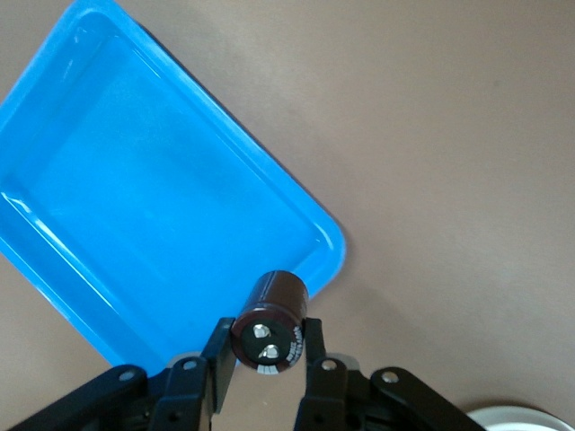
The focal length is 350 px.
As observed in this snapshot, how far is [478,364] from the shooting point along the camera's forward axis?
332 millimetres

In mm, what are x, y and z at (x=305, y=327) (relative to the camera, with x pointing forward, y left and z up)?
(150, -7, -46)

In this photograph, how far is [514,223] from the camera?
1.011 feet

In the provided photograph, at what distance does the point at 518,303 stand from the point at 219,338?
0.299m

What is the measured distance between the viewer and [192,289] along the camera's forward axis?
0.359 metres

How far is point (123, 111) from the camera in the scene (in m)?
0.342

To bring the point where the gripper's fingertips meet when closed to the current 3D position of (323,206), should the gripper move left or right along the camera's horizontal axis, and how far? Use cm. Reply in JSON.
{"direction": "right", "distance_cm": 4.2}

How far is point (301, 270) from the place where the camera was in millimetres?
328

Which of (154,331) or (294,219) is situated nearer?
(294,219)

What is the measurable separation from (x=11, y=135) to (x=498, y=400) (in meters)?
0.545

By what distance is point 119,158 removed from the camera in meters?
0.349

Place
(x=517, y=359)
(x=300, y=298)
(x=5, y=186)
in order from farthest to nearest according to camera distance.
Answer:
1. (x=5, y=186)
2. (x=517, y=359)
3. (x=300, y=298)

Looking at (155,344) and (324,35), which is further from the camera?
(155,344)

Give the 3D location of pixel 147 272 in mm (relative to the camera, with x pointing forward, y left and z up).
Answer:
(364, 149, -56)

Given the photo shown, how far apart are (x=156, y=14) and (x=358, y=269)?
0.307 m

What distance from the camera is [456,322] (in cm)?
32.9

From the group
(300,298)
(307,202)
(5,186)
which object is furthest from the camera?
(5,186)

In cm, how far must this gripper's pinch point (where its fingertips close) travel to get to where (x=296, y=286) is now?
3.3

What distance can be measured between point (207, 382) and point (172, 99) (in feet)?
0.955

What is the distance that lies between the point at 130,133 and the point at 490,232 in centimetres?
35.4

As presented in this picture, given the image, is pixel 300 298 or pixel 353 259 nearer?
pixel 300 298

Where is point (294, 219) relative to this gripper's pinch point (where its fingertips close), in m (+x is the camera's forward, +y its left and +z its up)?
(0.168, -0.014, 0.062)

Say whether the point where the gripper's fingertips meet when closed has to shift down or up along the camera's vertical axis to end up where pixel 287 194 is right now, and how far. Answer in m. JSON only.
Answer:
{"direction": "up", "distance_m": 0.084}

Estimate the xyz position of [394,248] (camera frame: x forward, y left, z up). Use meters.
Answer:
(0.326, -0.098, -0.027)

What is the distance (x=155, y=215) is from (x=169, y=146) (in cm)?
7.1

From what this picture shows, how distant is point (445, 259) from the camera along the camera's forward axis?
0.321 m

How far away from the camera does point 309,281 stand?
1.017 feet
